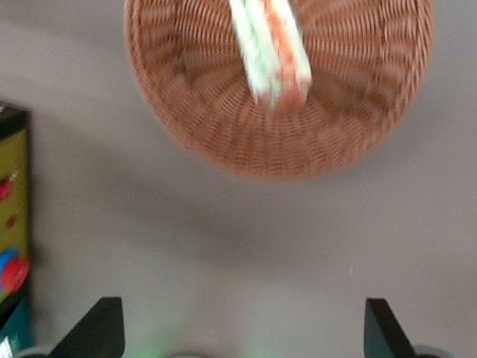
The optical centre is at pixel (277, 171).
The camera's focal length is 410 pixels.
What would the camera-frame (x forward, y left, z up) coordinates of the sandwich be, in cm, if you shifted the origin to the gripper's fingertips?
=> [18.2, -0.6, 16.9]
